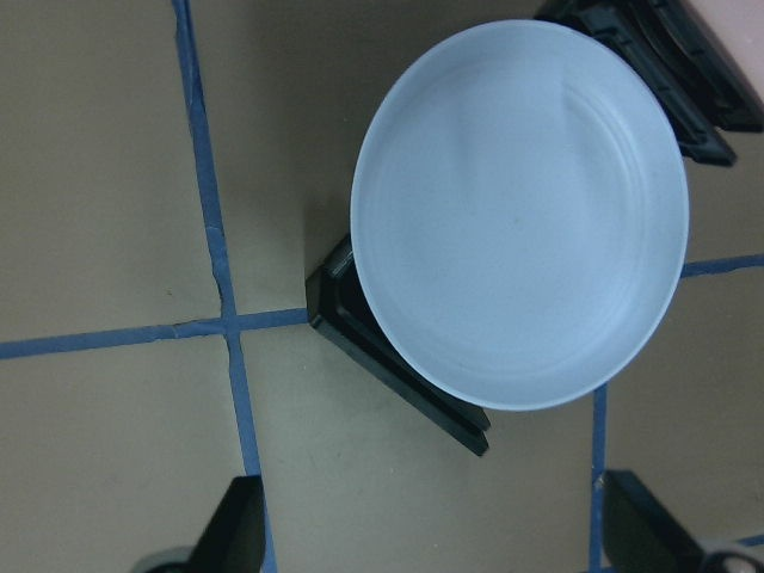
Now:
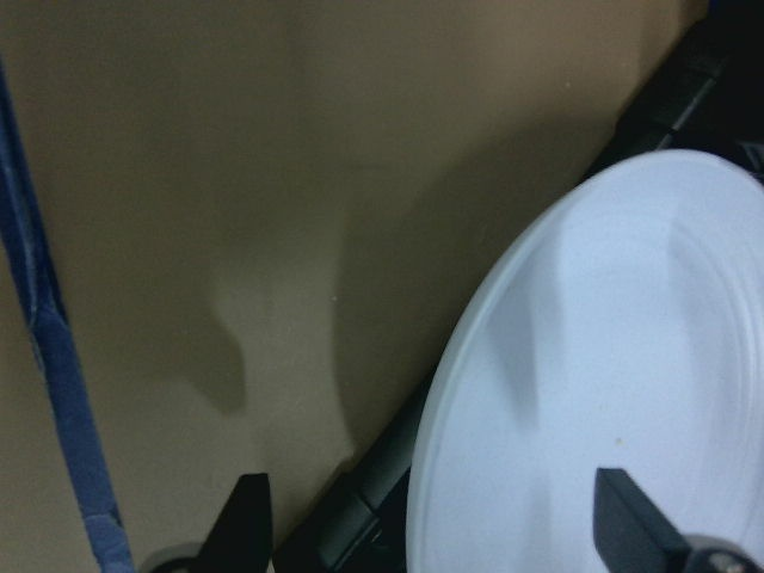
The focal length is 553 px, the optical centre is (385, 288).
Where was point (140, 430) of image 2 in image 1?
[236, 181]
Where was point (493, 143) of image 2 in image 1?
[445, 32]
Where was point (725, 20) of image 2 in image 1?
out of view
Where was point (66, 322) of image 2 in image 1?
[205, 114]
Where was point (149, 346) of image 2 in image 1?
[243, 133]
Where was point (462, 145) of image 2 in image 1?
[424, 31]
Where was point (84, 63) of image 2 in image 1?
out of view
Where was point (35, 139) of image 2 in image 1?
[198, 17]
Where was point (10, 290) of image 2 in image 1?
[181, 93]
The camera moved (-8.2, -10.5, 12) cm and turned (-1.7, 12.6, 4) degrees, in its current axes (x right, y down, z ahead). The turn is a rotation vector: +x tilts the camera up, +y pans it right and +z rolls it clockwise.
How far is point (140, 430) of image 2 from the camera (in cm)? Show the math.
Same point in image 1: (236, 181)
Lens distortion: small
Without the rotation = (236, 181) rotated by (1.7, -12.6, -4) degrees = (85, 169)
Parallax in y = 169 - 430 = -261 px
Pixels from centre = 169 - 288 = -119 px
Depth = (focal length * move down - pixels from centre * move ahead) / parallax = (553 * (-10.5) - (-119) * 12) / (-261) = (-5806.5 - (-1428)) / (-261) = -4378.5 / (-261) = 16.8 cm
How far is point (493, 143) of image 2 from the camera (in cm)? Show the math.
Same point in image 1: (445, 32)
Lens distortion: small
Without the rotation = (445, 32) rotated by (1.7, -12.6, -4) degrees = (304, 11)
Parallax in x = 304 - 493 = -189 px
Pixels from centre = 304 - 385 = -81 px
Depth = (focal length * move right - pixels from centre * move ahead) / parallax = (553 * (-8.2) - (-81) * 12) / (-189) = (-4534.6 - (-972)) / (-189) = -3562.6 / (-189) = 18.8 cm
